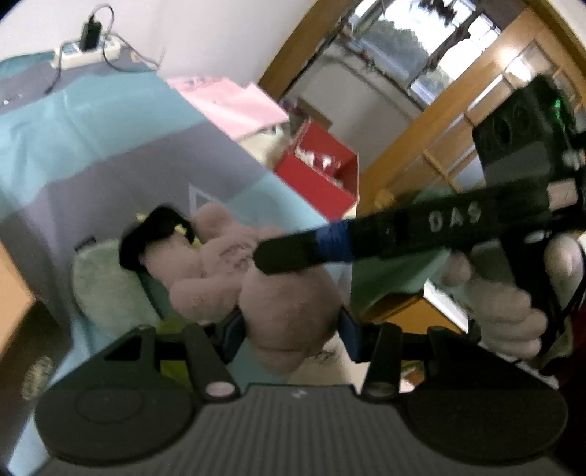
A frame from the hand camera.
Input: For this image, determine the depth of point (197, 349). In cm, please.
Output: 7.4
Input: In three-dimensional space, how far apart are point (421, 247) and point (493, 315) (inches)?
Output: 3.0
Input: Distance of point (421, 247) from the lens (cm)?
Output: 9.2
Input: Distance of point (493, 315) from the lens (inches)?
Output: 4.6
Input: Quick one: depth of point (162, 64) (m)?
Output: 0.657
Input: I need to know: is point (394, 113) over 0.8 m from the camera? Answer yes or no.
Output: yes
